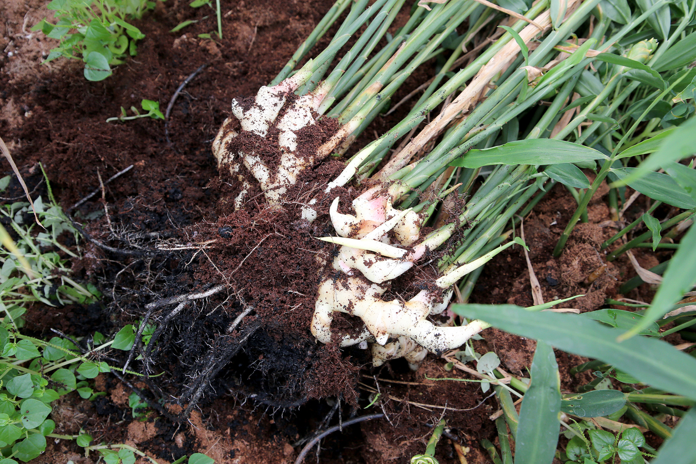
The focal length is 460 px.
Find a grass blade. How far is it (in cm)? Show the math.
Pixel: (529, 154)
Opposite edges: (449, 164), (605, 155)
Apparent span = sqrt((605 - 449)^2 + (164 - 155)^2) = 156 px
True span: about 13.7 cm
Depth = focal length * true span / apparent span = 460 * 13.7 / 156 = 40.4 cm
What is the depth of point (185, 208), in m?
0.511
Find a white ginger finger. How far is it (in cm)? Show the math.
Pixel: (367, 246)
Opposite edges: (317, 237), (406, 252)
Apparent span = sqrt((406 - 317)^2 + (252 - 237)^2) = 90 px
True span: about 8.0 cm
Depth = focal length * true span / apparent span = 460 * 8.0 / 90 = 40.9 cm
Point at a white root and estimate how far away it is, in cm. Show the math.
Pixel: (357, 239)
Opposite edges: (238, 101), (434, 352)
Apparent span = sqrt((434 - 238)^2 + (352 - 101)^2) = 318 px
True span: about 29.8 cm
Depth = focal length * true span / apparent span = 460 * 29.8 / 318 = 43.1 cm
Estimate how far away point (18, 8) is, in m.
0.605
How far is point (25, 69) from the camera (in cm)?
58.6
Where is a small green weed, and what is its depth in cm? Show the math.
Pixel: (145, 106)
Opposite edges: (106, 120), (159, 107)
Apparent span = sqrt((159 - 106)^2 + (120 - 107)^2) = 55 px
True span: about 6.4 cm
Depth = focal length * true span / apparent span = 460 * 6.4 / 55 = 53.5 cm
